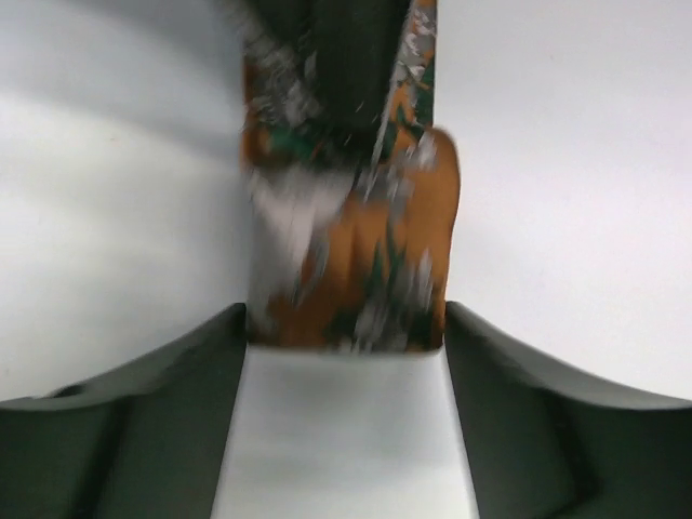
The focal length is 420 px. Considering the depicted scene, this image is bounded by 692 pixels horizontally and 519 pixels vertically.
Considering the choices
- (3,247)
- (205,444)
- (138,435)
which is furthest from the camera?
(3,247)

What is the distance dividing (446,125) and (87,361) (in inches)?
6.15

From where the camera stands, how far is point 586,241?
16.8 cm

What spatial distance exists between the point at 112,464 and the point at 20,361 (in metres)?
0.111

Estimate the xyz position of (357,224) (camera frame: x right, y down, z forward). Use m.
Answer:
(0.003, -0.011, 0.118)

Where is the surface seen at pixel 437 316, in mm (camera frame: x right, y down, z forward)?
(26, 16, 123)

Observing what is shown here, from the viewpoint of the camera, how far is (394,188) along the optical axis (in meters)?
0.120

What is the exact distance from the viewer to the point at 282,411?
0.495ft

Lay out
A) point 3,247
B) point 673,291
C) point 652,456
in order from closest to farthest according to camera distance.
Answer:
point 652,456
point 3,247
point 673,291

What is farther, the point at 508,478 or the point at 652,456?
the point at 508,478

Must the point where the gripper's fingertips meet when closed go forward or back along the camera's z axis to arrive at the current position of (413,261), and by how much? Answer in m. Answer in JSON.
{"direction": "back", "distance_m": 0.029}

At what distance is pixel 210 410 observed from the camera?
0.104m

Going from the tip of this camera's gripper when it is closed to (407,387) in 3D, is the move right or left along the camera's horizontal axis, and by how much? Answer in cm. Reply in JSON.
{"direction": "right", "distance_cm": 2.4}

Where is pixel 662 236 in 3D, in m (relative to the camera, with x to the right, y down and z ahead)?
(0.131, -0.011, 0.172)

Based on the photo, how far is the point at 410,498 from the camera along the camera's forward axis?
0.157m

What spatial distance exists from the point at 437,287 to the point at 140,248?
0.335 feet

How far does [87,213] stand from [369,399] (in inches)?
4.72

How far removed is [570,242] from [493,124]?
56mm

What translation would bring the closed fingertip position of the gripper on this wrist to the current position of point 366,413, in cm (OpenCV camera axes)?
(0.8, 3.8, 0.5)

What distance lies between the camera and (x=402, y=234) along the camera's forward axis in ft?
0.394

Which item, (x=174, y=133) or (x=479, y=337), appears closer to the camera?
(x=479, y=337)

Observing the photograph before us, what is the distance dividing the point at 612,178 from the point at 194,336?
17.0cm

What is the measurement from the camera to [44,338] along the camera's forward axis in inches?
5.60

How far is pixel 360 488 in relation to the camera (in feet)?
0.507

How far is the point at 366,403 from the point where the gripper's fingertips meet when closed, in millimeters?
36

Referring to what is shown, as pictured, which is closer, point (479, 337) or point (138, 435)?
point (138, 435)

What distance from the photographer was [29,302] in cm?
14.2
